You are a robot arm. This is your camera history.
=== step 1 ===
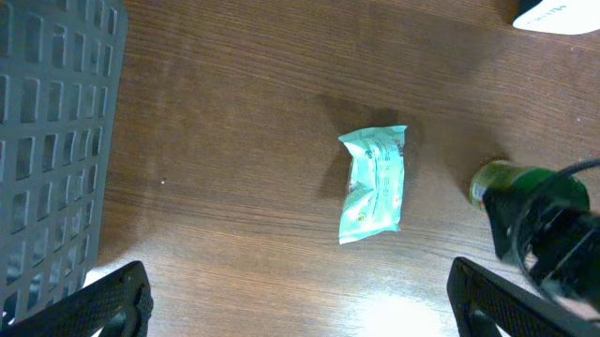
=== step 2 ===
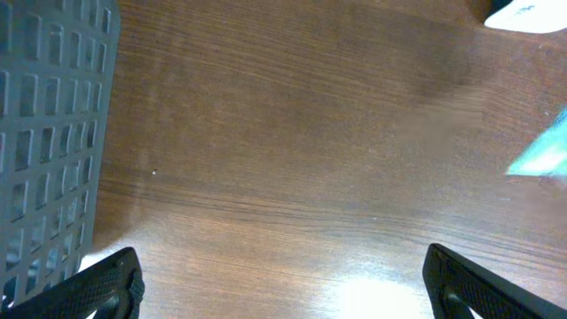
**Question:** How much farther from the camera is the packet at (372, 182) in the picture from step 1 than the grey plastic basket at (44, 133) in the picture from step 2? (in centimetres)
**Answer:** 8.5 cm.

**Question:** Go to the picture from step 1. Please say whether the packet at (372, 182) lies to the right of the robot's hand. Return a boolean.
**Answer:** True

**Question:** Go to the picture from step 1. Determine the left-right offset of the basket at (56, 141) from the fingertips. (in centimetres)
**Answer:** Left 18.8 cm.

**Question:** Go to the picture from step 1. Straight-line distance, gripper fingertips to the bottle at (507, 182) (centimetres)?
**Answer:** 27.4 cm.

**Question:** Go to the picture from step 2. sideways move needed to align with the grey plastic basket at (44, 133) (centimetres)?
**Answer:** Left 18.5 cm.

